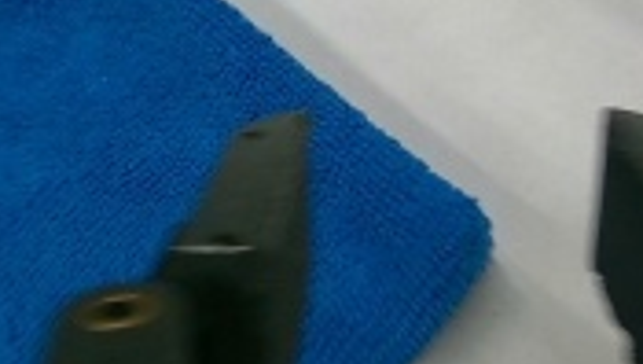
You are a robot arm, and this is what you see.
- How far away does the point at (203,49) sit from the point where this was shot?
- 18.6 cm
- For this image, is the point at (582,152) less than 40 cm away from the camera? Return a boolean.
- True
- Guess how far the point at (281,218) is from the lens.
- 7.7 cm
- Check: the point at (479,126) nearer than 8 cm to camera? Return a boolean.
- False
